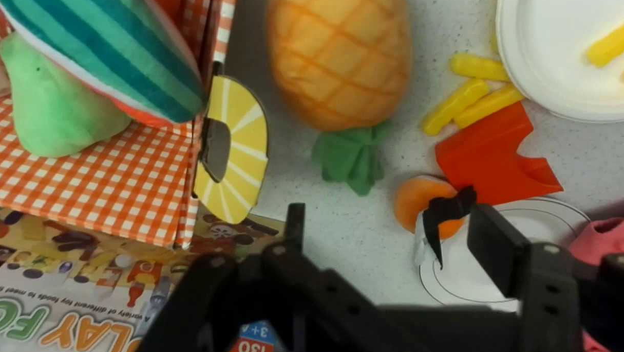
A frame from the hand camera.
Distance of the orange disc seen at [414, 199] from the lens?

~295 mm

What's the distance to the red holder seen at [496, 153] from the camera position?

~268 mm

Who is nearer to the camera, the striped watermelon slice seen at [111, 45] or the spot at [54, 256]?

the striped watermelon slice seen at [111, 45]

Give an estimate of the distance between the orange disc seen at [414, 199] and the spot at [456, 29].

~125 mm

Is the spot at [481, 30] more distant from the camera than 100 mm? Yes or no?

yes

